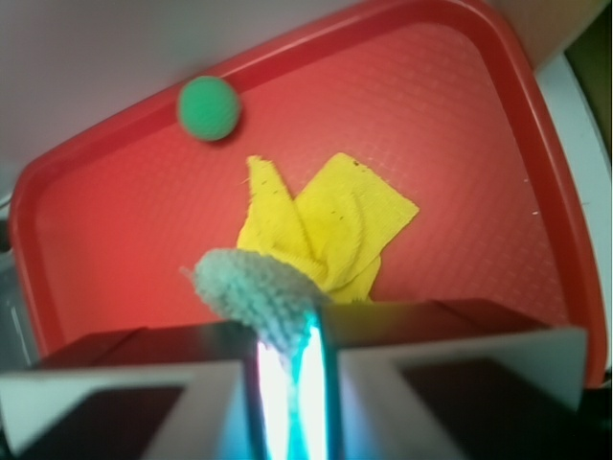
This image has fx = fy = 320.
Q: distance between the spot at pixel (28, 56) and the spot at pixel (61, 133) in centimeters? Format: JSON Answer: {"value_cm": 8.4}
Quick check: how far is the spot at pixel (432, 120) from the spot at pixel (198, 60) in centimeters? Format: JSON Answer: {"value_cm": 16.6}
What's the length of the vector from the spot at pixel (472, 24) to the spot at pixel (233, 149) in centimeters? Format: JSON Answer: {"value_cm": 17.8}
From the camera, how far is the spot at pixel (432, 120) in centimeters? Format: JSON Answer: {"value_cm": 20.0}
